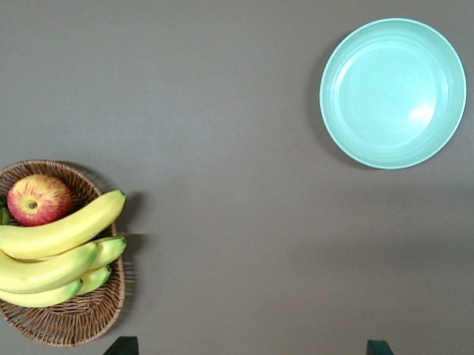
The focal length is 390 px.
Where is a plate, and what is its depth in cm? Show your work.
Location: (392, 94)
Endpoints: (393, 18), (393, 168)
Apparent size = 168 − 18 = 150 px
Actual size ≈ 19.8 cm
Depth = focal length × actual size ÷ apparent size = 390 × 19.8 ÷ 150 = 51.5 cm
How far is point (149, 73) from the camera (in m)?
0.55
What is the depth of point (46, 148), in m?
0.56
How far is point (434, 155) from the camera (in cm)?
55.6
